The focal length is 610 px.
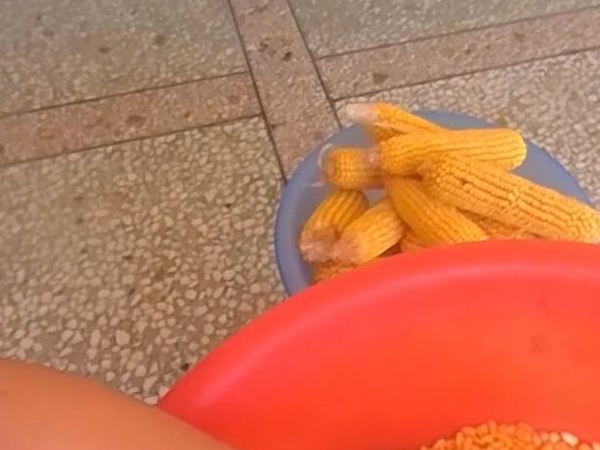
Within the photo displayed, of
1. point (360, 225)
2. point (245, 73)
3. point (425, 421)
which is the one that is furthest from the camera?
point (245, 73)

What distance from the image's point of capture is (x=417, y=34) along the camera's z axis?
4.736 feet

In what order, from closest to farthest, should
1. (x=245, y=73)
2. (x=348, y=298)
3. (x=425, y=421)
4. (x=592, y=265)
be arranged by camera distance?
(x=592, y=265) < (x=348, y=298) < (x=425, y=421) < (x=245, y=73)

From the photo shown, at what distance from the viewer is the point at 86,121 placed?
1393 millimetres

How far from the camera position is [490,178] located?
2.060ft

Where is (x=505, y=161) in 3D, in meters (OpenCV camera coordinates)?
(0.247, -0.076, 0.709)

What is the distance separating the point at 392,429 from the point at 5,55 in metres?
1.53

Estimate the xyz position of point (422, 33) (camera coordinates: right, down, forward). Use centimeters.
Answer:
(30.4, -47.2, 144.7)

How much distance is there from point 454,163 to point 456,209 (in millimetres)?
53

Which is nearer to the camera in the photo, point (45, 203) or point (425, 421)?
point (425, 421)

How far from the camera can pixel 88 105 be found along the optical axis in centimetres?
141.9

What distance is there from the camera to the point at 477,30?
1.44m

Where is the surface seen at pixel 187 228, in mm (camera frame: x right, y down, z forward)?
(-207, 4, 1149)

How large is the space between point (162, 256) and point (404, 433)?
0.72 metres

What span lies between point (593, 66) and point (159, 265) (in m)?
1.04

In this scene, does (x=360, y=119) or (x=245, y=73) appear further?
(x=245, y=73)

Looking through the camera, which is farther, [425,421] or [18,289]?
[18,289]

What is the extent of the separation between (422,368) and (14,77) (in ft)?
4.74

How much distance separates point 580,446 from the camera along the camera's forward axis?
45.2 cm

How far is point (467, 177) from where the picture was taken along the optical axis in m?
0.63

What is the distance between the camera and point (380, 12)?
1513 millimetres

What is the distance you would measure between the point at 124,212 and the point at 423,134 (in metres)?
0.68

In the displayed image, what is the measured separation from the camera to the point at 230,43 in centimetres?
150.4
